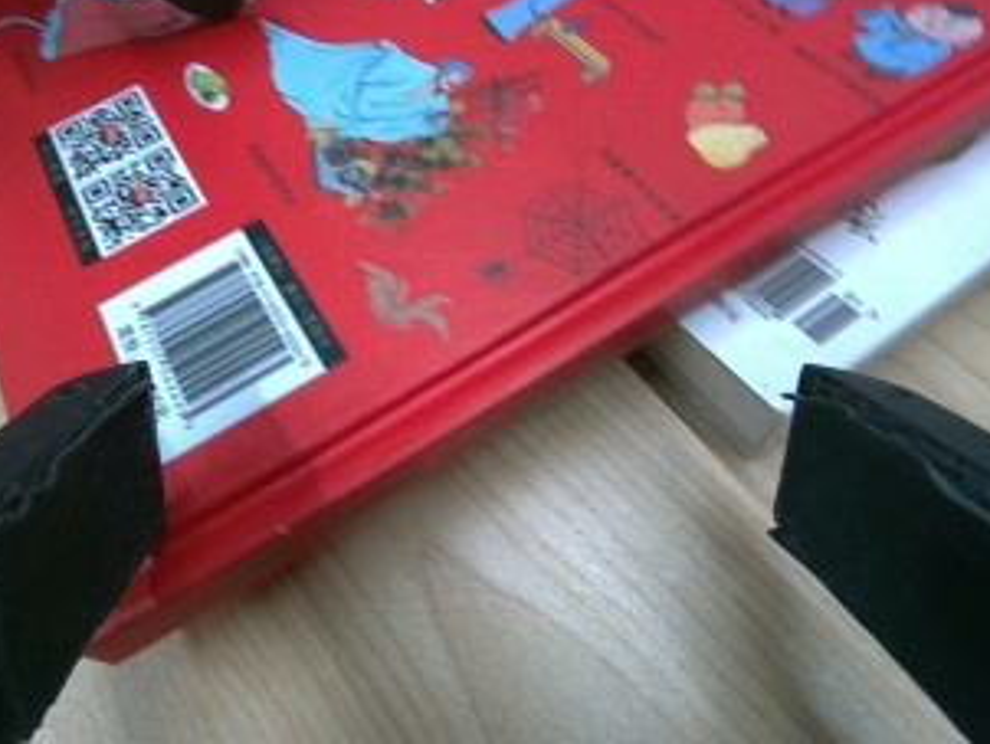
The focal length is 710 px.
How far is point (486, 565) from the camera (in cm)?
11.4
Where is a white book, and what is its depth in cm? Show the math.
Location: (899, 234)
Opposite edges: (869, 205), (944, 304)
Size in the image = √((944 − 869)² + (304 − 205)²) = 124 px
True size ≈ 2.0 cm
Distance from the camera = focal length × true size / size in the image = 710 × 2.0 / 124 = 11.5 cm
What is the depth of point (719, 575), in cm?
11.0
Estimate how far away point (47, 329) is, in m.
0.106
